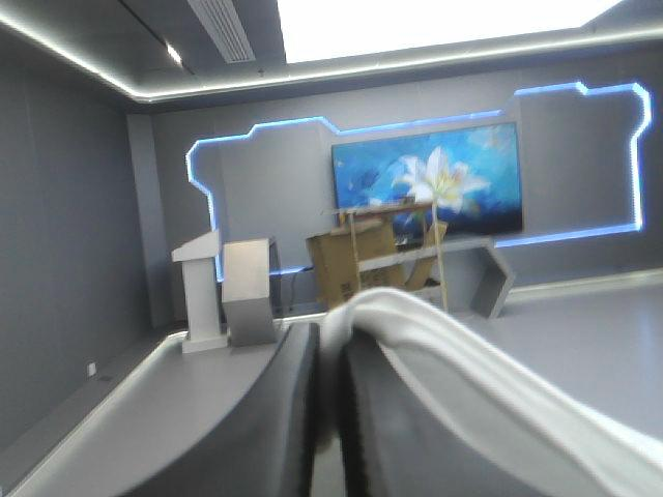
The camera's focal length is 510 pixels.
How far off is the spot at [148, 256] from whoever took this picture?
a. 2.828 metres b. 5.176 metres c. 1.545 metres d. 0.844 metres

b. 5.176 metres

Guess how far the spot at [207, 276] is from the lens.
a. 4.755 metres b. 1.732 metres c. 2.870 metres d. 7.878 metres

a. 4.755 metres

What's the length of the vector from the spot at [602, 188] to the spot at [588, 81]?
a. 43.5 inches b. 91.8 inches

a. 43.5 inches

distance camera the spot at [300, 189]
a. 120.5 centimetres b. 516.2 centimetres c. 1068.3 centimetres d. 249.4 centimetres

b. 516.2 centimetres

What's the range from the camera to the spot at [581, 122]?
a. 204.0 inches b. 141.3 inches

a. 204.0 inches

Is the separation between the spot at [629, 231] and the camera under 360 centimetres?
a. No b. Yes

a. No

